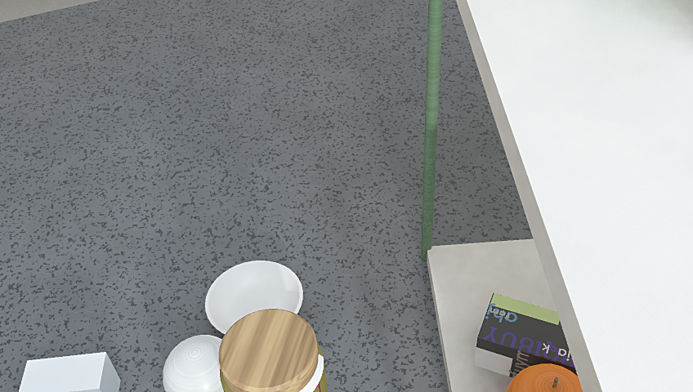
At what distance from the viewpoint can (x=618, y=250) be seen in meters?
0.232

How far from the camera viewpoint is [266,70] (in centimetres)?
88.1

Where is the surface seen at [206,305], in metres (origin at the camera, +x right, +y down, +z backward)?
(-0.119, 0.093, -0.596)

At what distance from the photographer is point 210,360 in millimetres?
513

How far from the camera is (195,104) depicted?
83.7 centimetres

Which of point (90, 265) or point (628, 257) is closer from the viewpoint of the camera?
point (628, 257)

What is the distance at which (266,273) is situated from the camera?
0.628 metres

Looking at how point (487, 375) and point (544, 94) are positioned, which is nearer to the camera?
point (544, 94)

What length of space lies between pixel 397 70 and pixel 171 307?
0.415 m

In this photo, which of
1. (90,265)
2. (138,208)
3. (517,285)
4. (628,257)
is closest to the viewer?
(628,257)

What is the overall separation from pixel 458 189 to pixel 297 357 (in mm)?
352

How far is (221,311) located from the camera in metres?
0.605

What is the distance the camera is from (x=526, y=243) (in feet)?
2.069

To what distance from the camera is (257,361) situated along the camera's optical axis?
40.1 centimetres

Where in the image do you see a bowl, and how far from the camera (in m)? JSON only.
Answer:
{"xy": [252, 292], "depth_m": 0.622}

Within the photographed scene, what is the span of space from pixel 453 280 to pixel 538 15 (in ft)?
1.016

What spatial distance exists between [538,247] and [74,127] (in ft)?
2.268

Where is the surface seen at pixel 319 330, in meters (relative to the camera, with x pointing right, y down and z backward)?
(-0.023, 0.114, -0.594)
